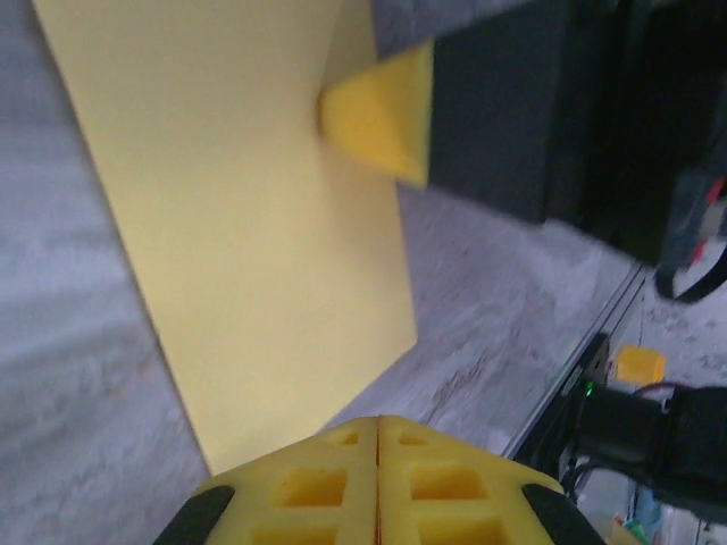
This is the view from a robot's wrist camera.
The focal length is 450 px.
(1) Let me know the depth of the surface at (512,445).
Solution: Approximately 30.2 centimeters
(2) What's the range from the camera to the surface at (209,302)?
Solution: Approximately 11.6 centimeters
(3) Okay, the surface at (460,323) versus the surface at (353,100): which one's closer to the camera?
Solution: The surface at (353,100)
(4) What's the camera's distance to the surface at (134,184)?
Solution: Approximately 9.8 centimeters
(5) Report the depth value at the surface at (265,499).
Solution: Approximately 6.1 centimeters
(6) The surface at (512,445) to the surface at (265,499), how far?
Solution: Approximately 27.9 centimeters
